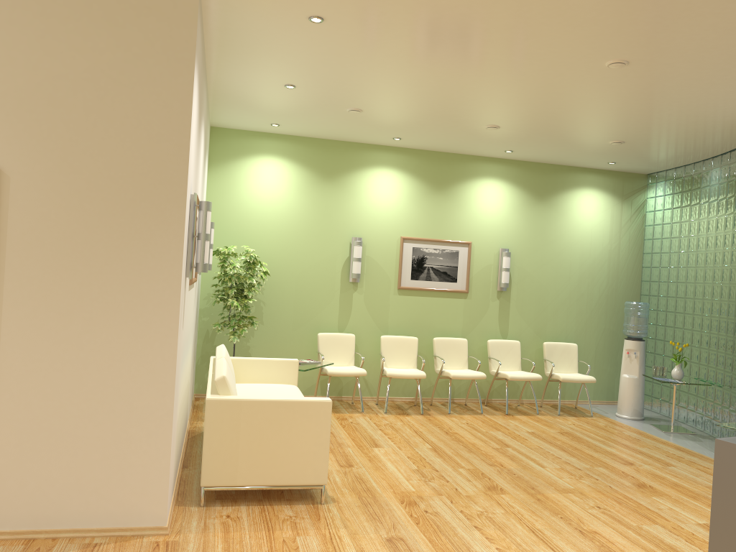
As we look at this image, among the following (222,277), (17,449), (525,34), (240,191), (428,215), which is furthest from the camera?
(428,215)

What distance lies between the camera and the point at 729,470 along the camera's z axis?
2.49 meters

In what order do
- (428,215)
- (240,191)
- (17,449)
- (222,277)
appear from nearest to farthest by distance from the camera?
(17,449)
(222,277)
(240,191)
(428,215)

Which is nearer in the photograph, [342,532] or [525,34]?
[342,532]

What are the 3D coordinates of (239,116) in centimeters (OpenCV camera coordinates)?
(-146, -181, 726)

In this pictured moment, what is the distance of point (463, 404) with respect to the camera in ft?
27.9

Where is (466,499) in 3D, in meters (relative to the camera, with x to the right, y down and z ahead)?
(0.75, 1.68, 4.81)

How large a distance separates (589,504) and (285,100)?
461cm

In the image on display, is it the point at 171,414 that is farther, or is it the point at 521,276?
the point at 521,276

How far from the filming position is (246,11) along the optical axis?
427 centimetres

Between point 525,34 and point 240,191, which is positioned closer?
point 525,34

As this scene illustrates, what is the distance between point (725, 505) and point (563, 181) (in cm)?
695

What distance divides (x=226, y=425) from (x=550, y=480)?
2.81 meters

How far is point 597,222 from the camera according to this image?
9.07 metres

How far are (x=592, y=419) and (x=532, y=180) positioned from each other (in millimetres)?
3285

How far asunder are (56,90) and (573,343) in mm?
7398

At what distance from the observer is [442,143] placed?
8.00 metres

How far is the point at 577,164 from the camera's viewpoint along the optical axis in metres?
8.86

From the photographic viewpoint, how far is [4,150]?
3626mm

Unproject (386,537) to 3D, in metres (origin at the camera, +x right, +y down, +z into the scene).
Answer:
(0.12, 1.65, 4.01)

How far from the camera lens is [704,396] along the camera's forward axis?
7.70m

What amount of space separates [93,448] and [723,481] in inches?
129

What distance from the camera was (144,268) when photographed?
3807mm
